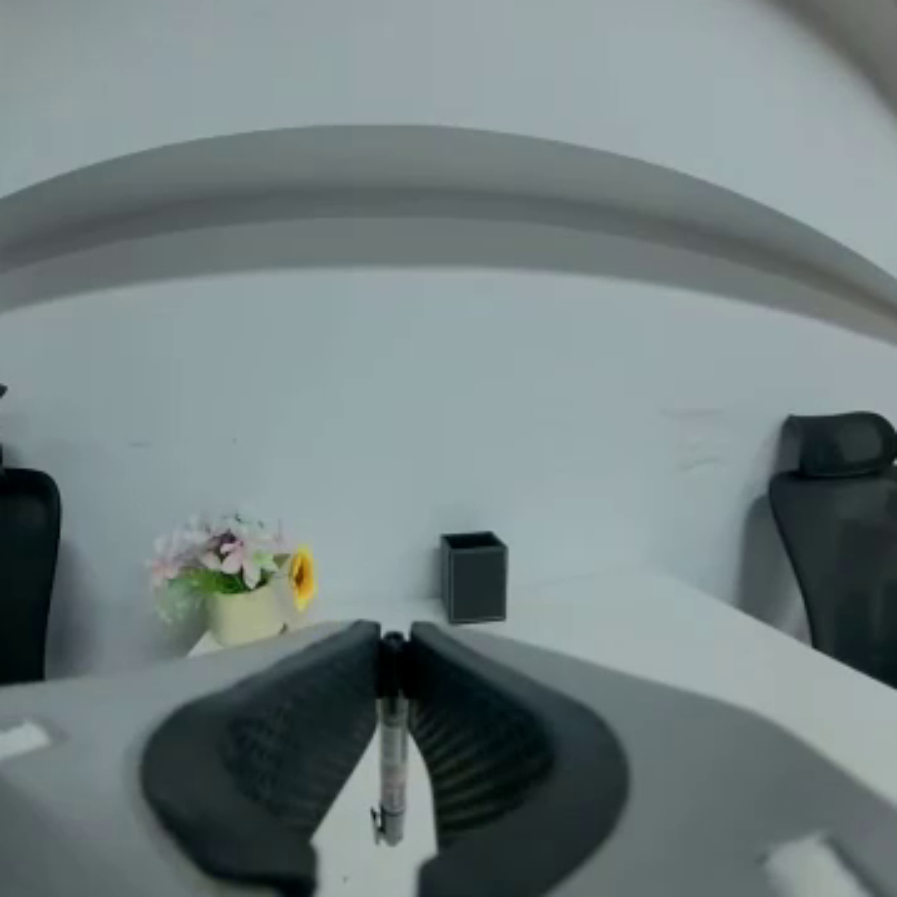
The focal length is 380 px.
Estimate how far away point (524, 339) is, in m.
0.627
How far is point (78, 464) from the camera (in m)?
0.571
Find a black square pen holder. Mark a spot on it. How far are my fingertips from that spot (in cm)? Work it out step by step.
Where the fingertips would meet: at (373, 612), depth ≈ 10.7 cm
Black square pen holder: at (469, 580), depth ≈ 51.7 cm
Ahead = object depth - fingertip depth = 51.7 - 10.7 = 41.0 cm
Right of the fingertips ≈ 11.2 cm
Down from the fingertips ≈ 15.6 cm
Straight-line distance = √(ahead² + right² + down²) = √(41.0² + 11.2² + 15.6²) = 45.3 cm
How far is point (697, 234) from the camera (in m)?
0.652
